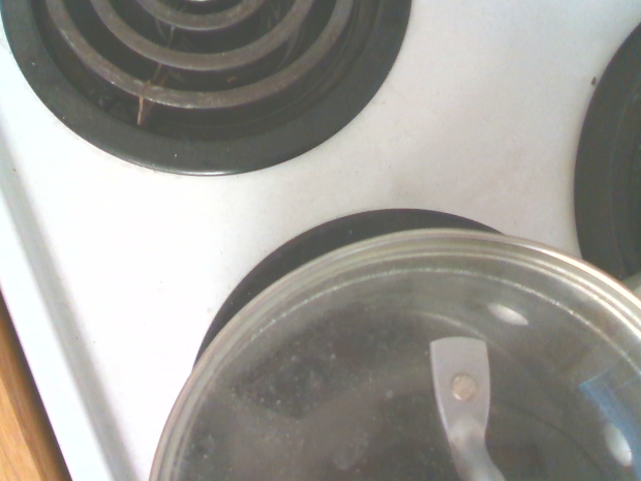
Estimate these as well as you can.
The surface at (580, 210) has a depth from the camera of 28.0 centimeters.
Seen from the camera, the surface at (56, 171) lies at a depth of 27.5 centimeters.
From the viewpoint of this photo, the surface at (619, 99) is 28.2 centimeters away.
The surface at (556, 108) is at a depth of 28.9 centimeters.
